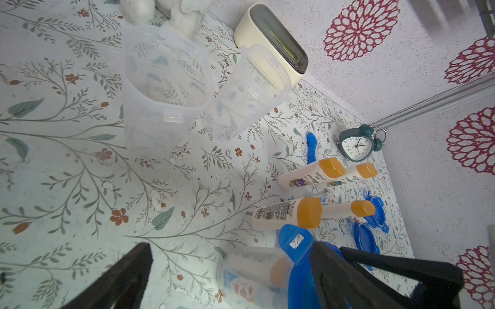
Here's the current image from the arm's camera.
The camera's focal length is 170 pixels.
nearer to lens (the blue tabbed lid @ (303, 294) / the teal alarm clock) = blue tabbed lid
the white orange-capped bottle @ (325, 170) longest visible dimension (millimetres) = 117
the white orange-capped bottle @ (325, 170) physical width (millimetres) = 35
the white orange-capped bottle @ (325, 170) depth value (millimetres) = 288
estimated 3D distance, the teal alarm clock @ (358, 143) to the blue tabbed lid @ (303, 294) (millimetres) = 506
